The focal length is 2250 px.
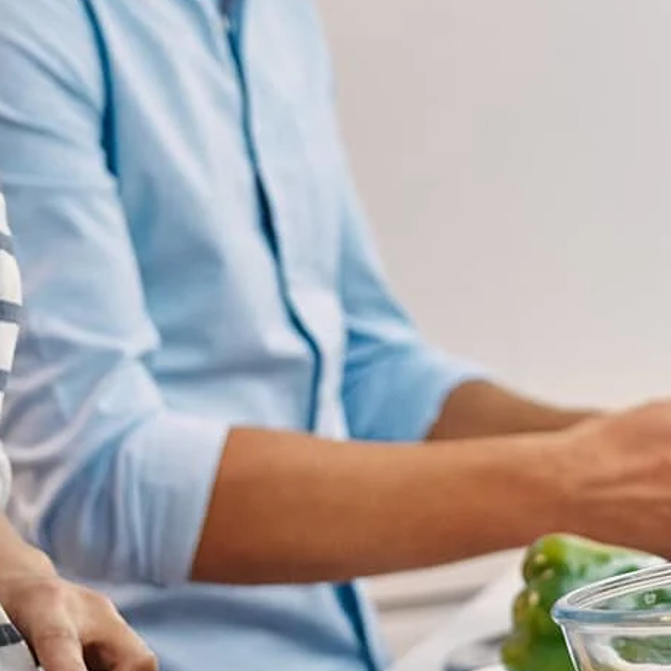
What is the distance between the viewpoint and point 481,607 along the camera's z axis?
2.13 meters

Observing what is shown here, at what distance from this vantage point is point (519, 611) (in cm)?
155

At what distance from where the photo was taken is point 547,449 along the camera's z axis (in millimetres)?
1671

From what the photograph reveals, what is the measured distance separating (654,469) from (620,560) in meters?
0.07

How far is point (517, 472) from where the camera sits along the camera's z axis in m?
1.67

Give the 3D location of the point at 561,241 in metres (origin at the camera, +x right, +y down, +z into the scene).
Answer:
(0.29, -0.12, 2.92)

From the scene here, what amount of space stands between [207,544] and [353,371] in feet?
1.96

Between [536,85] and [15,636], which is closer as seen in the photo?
[15,636]

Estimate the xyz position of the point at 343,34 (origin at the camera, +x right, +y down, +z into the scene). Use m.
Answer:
(0.01, -0.40, 2.96)

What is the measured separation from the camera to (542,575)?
5.24 ft

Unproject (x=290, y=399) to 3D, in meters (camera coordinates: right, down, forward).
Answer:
(-0.04, 0.05, 1.85)

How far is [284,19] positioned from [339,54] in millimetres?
827

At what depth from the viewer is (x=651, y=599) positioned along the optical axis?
102cm

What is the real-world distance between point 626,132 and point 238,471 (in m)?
1.40

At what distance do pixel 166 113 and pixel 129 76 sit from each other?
5 centimetres

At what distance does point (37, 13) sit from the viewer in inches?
66.2

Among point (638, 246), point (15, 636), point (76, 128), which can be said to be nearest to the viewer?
point (15, 636)

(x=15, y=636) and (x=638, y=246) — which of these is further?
(x=638, y=246)

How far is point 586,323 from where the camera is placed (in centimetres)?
291

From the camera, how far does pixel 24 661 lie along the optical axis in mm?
1154

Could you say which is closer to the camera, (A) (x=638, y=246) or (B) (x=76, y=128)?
(B) (x=76, y=128)

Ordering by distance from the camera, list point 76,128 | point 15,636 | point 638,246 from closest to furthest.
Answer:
point 15,636 → point 76,128 → point 638,246

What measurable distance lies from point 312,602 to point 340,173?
47 cm
